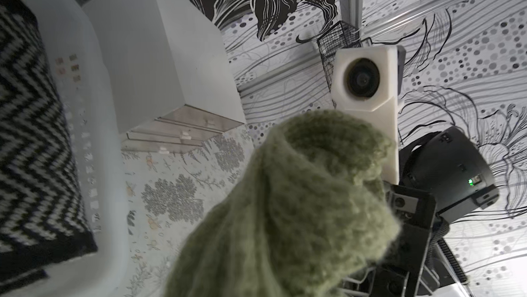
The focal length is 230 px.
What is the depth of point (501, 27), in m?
0.623
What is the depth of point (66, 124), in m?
0.202
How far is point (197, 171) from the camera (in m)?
0.505
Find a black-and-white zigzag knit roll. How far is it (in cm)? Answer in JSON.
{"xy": [29, 230], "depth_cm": 15.0}
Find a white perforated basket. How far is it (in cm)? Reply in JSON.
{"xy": [82, 280], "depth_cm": 17.9}
